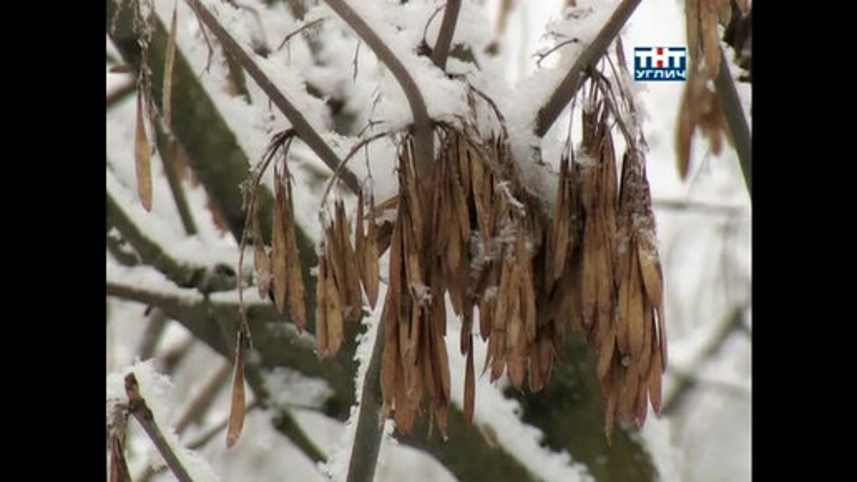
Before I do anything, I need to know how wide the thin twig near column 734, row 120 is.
The span of the thin twig near column 734, row 120 from edge to edge is 0.3 in.

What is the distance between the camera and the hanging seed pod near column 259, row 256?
Seen from the camera, the hanging seed pod near column 259, row 256 lies at a depth of 28.9 in.

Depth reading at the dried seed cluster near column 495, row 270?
The depth of the dried seed cluster near column 495, row 270 is 27.7 in.

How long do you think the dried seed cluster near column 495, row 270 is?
The real-world length of the dried seed cluster near column 495, row 270 comes to approximately 5.1 in.

